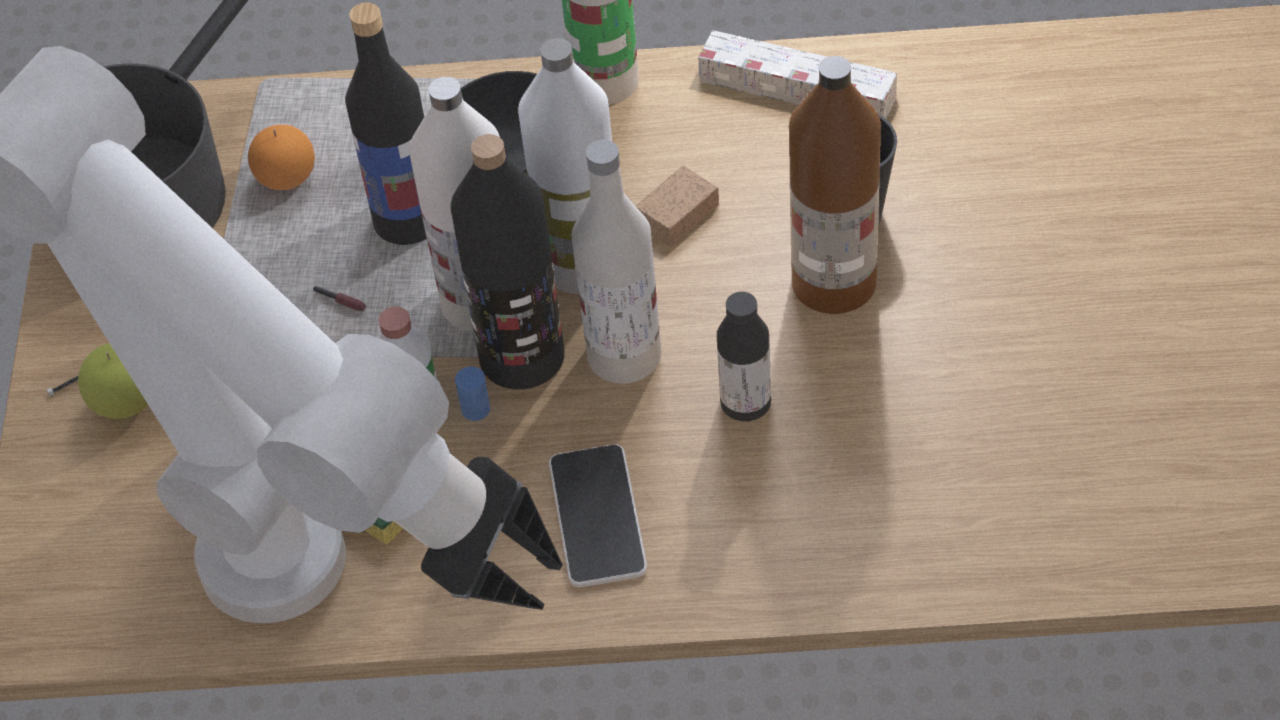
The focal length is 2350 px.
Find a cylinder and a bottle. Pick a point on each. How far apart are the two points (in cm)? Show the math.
Cylinder: pixel (472, 393), depth ≈ 232.2 cm
Bottle: pixel (615, 275), depth ≈ 224.2 cm
Offset across the image ≈ 18.2 cm
Depth offset = 232.2 − 224.2 = 8.0 cm
Total distance = √(offset across the image² + depth offset²) = √(18.2² + 8.0²) = 19.9 cm
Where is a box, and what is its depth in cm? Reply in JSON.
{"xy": [783, 71], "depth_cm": 257.7}
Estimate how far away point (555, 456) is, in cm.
231.3
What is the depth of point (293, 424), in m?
1.81
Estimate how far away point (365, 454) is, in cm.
180.8
